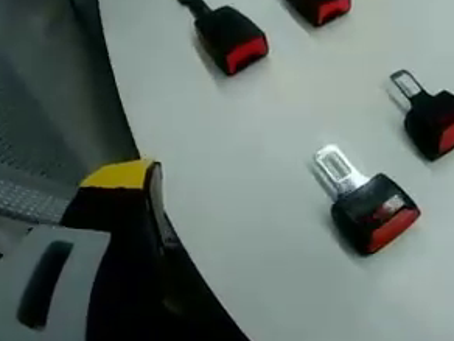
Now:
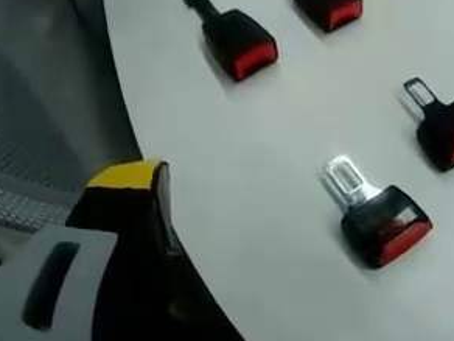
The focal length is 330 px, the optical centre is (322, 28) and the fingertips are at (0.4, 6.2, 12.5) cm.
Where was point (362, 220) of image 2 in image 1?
[351, 208]
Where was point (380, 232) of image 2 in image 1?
[369, 219]
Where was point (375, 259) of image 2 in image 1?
[365, 246]
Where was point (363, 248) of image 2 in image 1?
[352, 235]
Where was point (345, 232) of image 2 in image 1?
[336, 220]
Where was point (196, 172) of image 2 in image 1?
[190, 166]
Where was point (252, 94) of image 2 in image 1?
[243, 88]
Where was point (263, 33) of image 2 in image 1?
[254, 28]
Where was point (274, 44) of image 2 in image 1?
[264, 39]
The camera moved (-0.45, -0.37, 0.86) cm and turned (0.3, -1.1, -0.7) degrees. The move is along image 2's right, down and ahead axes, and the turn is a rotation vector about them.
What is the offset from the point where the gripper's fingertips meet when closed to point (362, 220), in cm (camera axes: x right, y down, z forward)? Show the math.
In image 1: (351, 208)
Lens distortion: too large to triangulate
Estimated depth ~ 19.4 cm
Right of the camera ~ 2.7 cm
Down from the camera ~ 12.9 cm
Offset = (right, down, depth) - fingertips = (2.7, 12.9, 19.4) - (0.4, 6.2, 12.5) = (2.3, 6.7, 6.9) cm
Is that point where the fingertips would close? no
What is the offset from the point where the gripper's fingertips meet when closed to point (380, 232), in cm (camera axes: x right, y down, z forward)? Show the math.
In image 1: (369, 219)
Lens distortion: too large to triangulate
Estimated depth ~ 18.5 cm
Right of the camera ~ 3.8 cm
Down from the camera ~ 13.5 cm
Offset = (right, down, depth) - fingertips = (3.8, 13.5, 18.5) - (0.4, 6.2, 12.5) = (3.4, 7.3, 6.0) cm
Is that point where the fingertips would close? no
